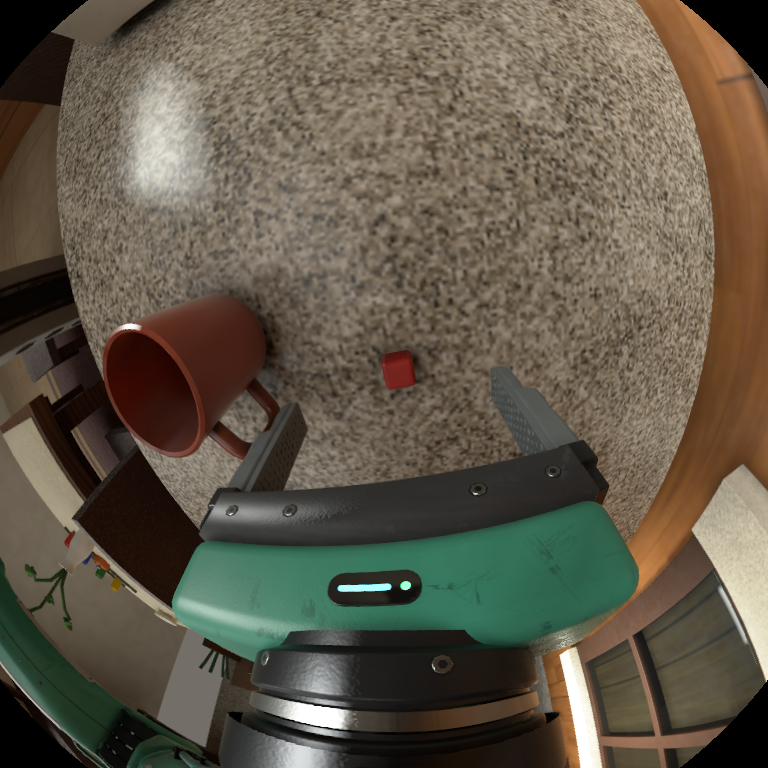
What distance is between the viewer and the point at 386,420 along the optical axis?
0.225m

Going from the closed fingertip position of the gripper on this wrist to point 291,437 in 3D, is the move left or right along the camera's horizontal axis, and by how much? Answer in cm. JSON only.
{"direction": "left", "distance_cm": 5.5}

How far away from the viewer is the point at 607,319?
0.180m

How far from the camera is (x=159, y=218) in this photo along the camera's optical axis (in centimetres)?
15.4

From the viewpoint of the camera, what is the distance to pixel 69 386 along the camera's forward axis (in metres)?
1.329

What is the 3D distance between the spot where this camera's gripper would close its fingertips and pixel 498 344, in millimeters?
89

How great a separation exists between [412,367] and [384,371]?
0.059ft

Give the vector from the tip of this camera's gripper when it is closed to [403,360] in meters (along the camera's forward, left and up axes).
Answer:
(0.018, -0.006, 0.024)

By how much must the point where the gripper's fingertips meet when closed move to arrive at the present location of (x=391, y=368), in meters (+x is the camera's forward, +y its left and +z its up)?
(0.019, 0.001, 0.019)

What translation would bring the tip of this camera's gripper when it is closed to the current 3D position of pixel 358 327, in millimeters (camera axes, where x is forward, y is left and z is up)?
(28, 23, 47)

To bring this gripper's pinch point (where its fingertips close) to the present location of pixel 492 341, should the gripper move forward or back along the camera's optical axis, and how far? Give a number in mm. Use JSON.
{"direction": "forward", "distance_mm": 29}

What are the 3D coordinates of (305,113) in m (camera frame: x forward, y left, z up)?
(0.127, 0.051, 0.175)

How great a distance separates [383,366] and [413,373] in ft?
0.065

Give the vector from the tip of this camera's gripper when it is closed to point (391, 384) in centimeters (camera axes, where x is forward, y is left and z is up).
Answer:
(2.4, 0.1, 0.9)

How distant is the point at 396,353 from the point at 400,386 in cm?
2.2

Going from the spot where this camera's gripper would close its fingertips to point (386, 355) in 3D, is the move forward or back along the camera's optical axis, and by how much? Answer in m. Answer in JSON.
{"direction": "forward", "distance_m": 0.030}

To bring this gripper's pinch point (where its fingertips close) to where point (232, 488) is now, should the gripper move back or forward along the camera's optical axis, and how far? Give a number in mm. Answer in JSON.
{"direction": "back", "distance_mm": 66}

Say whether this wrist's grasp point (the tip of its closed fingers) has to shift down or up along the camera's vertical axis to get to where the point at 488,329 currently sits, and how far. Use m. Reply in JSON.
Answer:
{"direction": "up", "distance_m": 0.047}

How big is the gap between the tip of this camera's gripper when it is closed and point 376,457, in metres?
0.094

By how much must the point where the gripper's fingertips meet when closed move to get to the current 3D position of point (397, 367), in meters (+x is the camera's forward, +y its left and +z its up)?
(0.019, -0.003, 0.020)
